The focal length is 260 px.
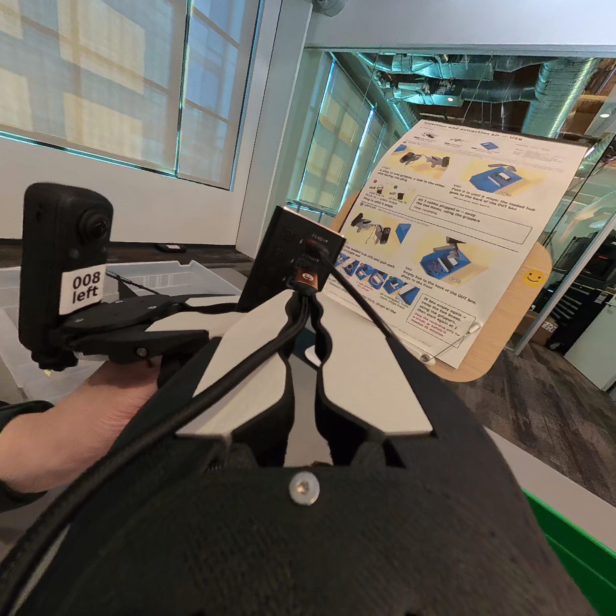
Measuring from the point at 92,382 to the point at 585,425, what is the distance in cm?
327.7

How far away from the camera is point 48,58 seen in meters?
1.765

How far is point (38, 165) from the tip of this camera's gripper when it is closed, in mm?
2851

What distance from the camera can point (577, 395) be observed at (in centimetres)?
267.6

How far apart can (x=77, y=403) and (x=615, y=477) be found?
9.138 ft

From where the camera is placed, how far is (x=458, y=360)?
0.380 meters

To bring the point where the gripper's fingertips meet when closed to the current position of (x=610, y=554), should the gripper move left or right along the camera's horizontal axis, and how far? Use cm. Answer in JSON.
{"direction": "right", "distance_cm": 27.4}

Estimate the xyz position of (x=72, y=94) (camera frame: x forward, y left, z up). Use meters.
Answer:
(1.917, 1.751, 1.582)

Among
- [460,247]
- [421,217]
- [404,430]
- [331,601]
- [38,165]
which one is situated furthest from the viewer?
[38,165]

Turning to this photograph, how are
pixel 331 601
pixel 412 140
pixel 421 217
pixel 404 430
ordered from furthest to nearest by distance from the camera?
pixel 412 140
pixel 421 217
pixel 404 430
pixel 331 601

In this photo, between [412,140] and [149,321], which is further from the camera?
[412,140]

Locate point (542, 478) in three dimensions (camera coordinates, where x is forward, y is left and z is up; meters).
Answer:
(0.435, -0.395, -0.288)

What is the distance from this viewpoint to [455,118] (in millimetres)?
4837

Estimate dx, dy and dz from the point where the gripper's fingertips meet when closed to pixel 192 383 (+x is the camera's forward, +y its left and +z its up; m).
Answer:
(-0.068, 0.033, -0.029)

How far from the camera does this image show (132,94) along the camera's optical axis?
2.177 m

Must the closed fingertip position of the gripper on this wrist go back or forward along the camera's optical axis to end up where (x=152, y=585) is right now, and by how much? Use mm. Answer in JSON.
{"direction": "back", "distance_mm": 106}

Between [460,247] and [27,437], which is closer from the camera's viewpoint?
[27,437]

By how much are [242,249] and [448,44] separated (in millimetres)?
2909

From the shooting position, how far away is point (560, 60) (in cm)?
240.0

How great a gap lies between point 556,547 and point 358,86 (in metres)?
5.656

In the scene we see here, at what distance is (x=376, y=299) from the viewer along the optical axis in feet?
1.459

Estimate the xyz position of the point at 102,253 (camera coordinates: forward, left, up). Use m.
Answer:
(0.187, 0.148, 0.039)

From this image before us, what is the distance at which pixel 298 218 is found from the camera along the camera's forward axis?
16.7 centimetres

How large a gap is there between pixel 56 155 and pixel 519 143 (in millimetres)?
2859

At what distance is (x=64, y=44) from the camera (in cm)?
178.9

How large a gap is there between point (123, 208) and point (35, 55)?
3.416 ft

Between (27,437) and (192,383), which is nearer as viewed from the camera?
(192,383)
